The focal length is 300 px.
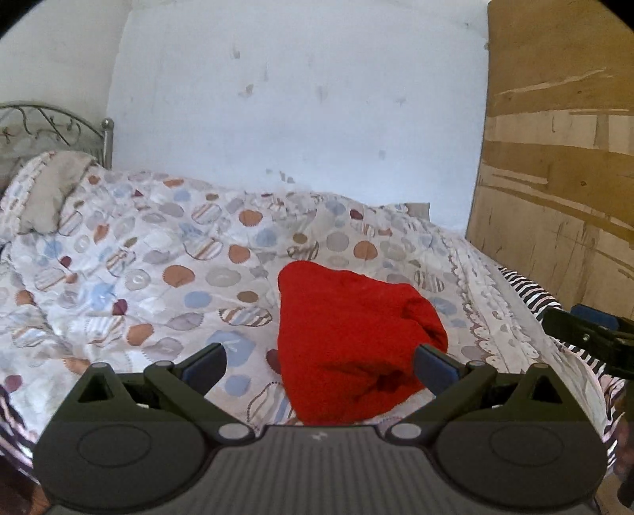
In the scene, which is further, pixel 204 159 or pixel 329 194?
pixel 204 159

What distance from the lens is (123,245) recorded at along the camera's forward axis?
1.714 feet

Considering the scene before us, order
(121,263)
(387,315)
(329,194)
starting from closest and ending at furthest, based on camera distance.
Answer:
(387,315) < (121,263) < (329,194)

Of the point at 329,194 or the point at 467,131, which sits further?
the point at 467,131

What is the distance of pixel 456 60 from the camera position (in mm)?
1227

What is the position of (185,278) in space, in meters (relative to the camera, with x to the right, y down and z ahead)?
(-0.252, 0.008, 0.509)

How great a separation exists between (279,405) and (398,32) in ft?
5.890

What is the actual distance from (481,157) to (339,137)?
835 mm

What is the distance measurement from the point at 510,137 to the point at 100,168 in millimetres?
1759

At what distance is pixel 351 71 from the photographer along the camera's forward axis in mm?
1286

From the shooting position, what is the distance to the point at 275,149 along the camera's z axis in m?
1.443

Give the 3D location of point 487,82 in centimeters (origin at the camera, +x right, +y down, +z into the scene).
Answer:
(99.0, -114.1, 126.1)

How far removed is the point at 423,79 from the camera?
1290mm

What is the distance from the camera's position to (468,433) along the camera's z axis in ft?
0.175

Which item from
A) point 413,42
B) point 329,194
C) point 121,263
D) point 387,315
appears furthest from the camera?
point 413,42

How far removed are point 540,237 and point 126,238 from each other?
1400mm

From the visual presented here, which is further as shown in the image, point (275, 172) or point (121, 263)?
point (275, 172)

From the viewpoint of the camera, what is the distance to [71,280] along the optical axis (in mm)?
461

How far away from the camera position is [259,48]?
122.0cm

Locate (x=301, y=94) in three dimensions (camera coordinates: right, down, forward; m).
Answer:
(-0.100, -0.943, 1.333)

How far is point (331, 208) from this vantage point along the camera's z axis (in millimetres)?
786

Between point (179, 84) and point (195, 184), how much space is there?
3.442 ft

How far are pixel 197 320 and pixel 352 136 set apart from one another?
52.44 inches
